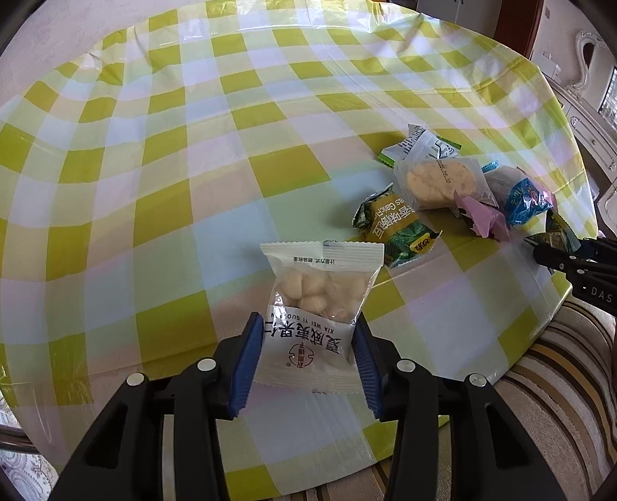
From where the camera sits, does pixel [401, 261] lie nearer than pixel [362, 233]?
yes
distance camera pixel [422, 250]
about 5.8 in
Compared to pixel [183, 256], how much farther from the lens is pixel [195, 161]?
about 2.0 in
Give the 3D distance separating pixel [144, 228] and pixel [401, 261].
about 7.5 in
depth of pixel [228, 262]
about 6.0 in
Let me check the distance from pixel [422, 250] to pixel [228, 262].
about 4.9 in
